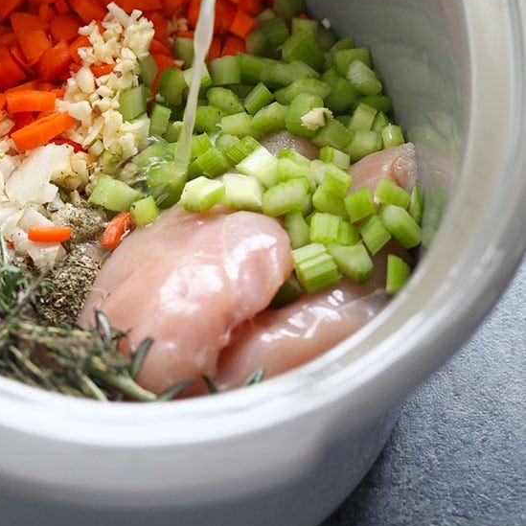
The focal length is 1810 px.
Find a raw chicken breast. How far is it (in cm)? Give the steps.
Pixel: (190, 287)
Edge pixels: (83, 326), (281, 227)
Span in pixels = √((281 − 83)² + (326 − 227)²) = 221 px
True span ≈ 8.3 cm
Distance = focal length × true span ÷ span in pixels = 1810 × 8.3 ÷ 221 = 68.0 cm
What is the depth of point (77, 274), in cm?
72.7
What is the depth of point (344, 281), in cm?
70.3
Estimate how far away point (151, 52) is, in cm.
81.0
